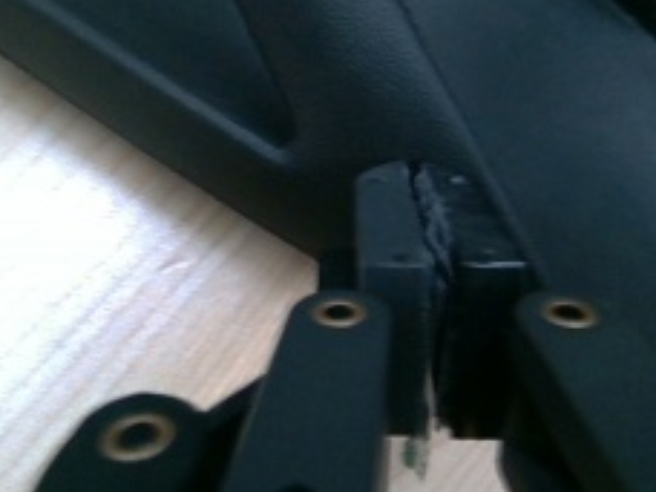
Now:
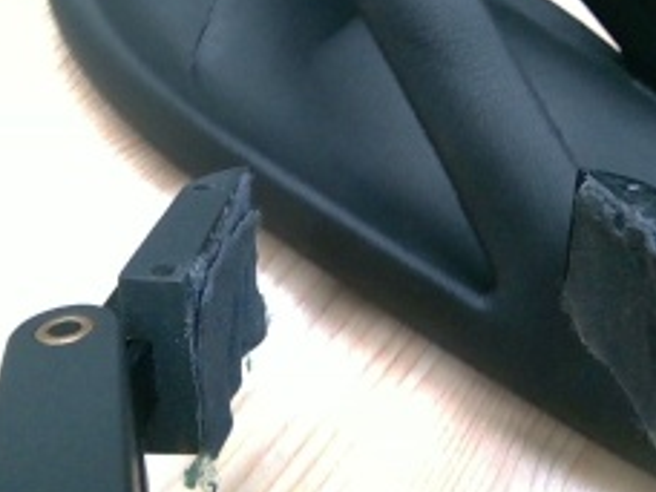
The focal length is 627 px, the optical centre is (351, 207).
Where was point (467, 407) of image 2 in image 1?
[282, 286]
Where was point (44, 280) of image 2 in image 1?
out of view
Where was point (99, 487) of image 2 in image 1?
on the gripper
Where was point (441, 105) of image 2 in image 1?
out of view
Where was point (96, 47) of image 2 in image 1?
out of view
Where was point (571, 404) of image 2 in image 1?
hidden
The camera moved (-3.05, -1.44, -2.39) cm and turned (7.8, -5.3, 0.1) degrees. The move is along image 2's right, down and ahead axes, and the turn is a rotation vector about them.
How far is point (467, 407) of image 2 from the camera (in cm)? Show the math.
In image 1: (282, 286)
Lens distortion: small
Corrected for the turn = (282, 286) rotated by (-7.8, 5.3, -0.1) degrees = (340, 374)
Shift in x = 340 - 467 = -127 px
Pixels from centre = 340 - 351 = -11 px
Depth = (focal length · move right - pixels from centre · move ahead) / shift = (627 · (-3.05) - (-11) · (-2.39)) / (-127) = (-1912.35 - 26.29) / (-127) = -1938.64 / (-127) = 15.3 cm
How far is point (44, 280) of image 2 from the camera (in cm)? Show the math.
In image 1: out of view, so can't triangulate
Depth by eye ≈ 14.4 cm
